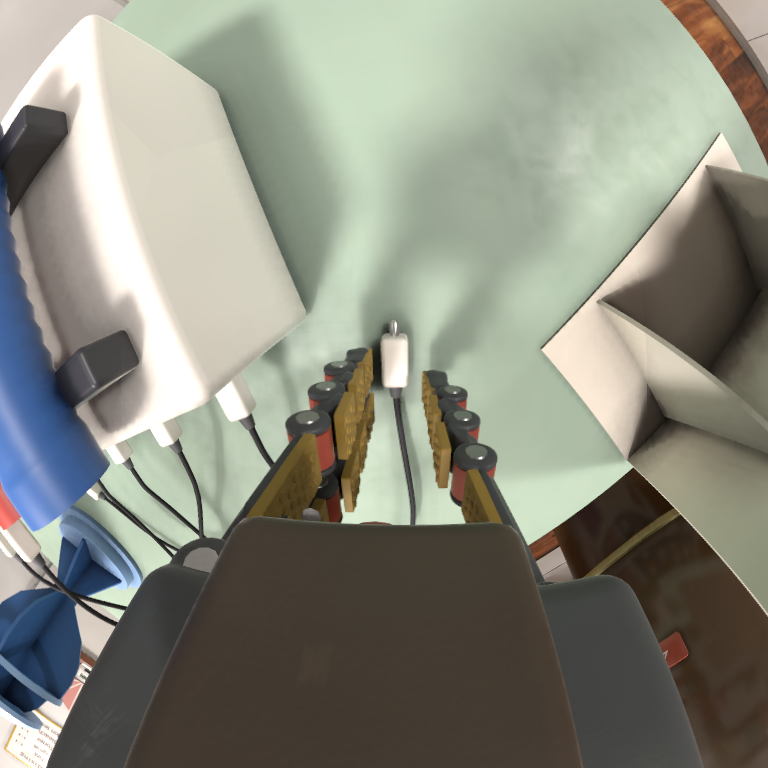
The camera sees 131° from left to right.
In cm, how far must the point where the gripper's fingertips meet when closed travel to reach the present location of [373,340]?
4.7

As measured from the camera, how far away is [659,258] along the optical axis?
161 millimetres

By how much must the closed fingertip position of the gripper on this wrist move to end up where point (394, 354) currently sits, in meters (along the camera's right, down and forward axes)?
(-0.001, -0.025, 0.017)

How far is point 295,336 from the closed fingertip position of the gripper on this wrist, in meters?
0.078

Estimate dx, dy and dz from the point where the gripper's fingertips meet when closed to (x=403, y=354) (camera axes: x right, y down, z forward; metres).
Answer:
(0.004, -0.025, 0.016)

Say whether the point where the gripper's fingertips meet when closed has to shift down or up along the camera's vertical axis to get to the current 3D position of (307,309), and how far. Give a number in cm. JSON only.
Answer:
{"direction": "up", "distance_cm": 5.3}

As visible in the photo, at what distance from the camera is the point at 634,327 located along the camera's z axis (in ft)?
0.490

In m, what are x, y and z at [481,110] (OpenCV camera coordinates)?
(0.056, -0.156, 0.141)

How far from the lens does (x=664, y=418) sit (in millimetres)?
205

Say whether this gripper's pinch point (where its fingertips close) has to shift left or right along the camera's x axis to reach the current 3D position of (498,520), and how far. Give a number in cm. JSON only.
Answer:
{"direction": "right", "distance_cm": 2.3}

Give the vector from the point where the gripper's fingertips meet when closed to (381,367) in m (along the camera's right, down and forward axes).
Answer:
(-0.008, -0.019, 0.036)

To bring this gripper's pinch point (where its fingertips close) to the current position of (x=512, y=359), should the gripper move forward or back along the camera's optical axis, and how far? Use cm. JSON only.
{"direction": "forward", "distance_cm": 3.0}

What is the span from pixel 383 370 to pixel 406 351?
17mm

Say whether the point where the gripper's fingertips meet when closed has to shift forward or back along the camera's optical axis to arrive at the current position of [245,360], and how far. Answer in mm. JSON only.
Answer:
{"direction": "back", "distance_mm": 58}

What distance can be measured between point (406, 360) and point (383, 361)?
0.042 feet

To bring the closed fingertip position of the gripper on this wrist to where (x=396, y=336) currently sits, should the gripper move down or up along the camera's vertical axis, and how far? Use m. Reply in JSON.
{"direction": "up", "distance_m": 0.035}

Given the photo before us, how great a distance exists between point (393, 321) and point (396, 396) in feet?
0.148

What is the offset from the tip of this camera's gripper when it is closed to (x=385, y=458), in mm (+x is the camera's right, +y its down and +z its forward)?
(-6, 43, 62)

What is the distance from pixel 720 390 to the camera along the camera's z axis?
96 millimetres

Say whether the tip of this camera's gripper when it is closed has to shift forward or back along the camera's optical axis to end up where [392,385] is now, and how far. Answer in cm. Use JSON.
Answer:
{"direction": "forward", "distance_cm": 2.4}
